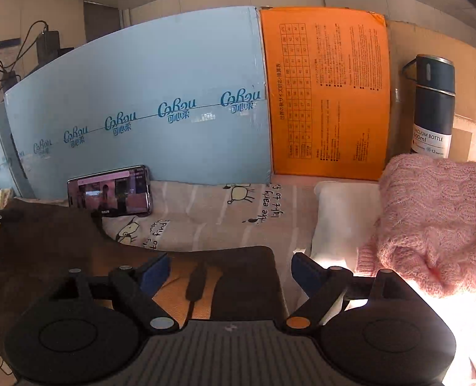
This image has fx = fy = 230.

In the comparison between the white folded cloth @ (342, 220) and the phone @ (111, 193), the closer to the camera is the white folded cloth.
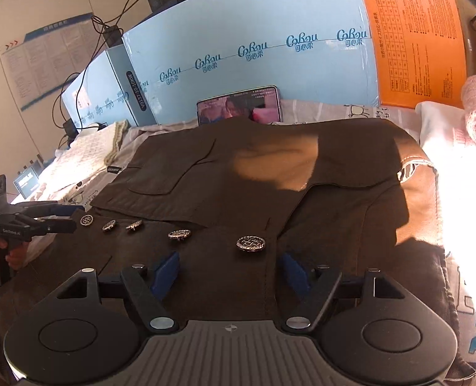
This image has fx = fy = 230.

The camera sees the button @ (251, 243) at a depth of 0.17 m.
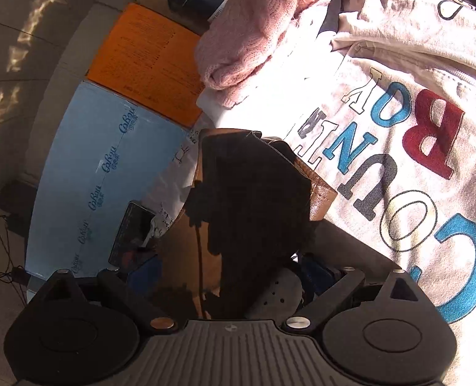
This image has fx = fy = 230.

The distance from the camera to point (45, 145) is 3.02 m.
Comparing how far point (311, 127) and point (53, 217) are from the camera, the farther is point (53, 217).
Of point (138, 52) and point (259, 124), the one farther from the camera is point (138, 52).
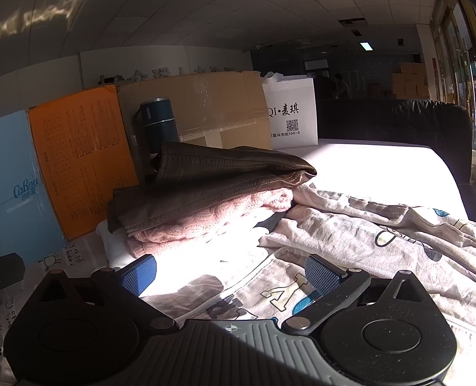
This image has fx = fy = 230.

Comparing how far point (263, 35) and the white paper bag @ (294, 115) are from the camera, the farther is point (263, 35).
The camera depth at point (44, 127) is 0.32 m.
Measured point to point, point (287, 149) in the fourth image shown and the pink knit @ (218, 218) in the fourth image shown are 0.65 m apart.
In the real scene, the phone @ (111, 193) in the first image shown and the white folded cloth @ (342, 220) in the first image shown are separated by 0.32 m, point to point.
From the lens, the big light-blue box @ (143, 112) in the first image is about 0.29 m away.
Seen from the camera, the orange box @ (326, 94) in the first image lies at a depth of 0.32 m.
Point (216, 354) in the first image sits 0.04 m from the camera.
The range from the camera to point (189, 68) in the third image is 0.46 m.
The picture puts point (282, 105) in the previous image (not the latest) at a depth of 0.24 m.
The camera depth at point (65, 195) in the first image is 0.34 m.
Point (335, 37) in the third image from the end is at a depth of 0.29 m.
